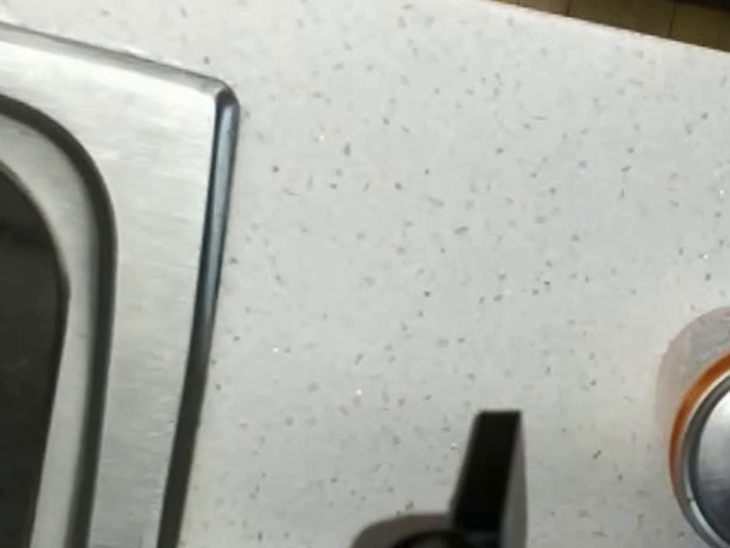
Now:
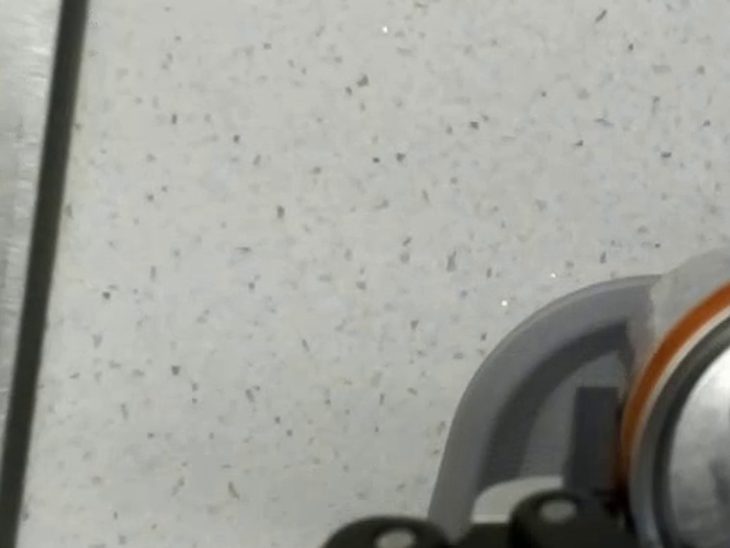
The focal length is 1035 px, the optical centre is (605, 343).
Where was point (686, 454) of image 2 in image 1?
moved
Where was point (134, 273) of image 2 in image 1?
out of view
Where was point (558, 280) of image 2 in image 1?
out of view
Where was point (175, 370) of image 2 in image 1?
out of view
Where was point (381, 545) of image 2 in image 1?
on the gripper
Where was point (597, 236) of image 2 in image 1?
out of view
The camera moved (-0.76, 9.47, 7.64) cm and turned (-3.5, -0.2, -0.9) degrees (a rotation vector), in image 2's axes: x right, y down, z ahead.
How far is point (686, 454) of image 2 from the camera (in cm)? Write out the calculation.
In image 1: it moved, so can't triangulate
Estimated depth ≈ 13.0 cm
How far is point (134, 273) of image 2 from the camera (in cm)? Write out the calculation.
In image 1: out of view, so can't triangulate
Estimated depth ≈ 27.9 cm
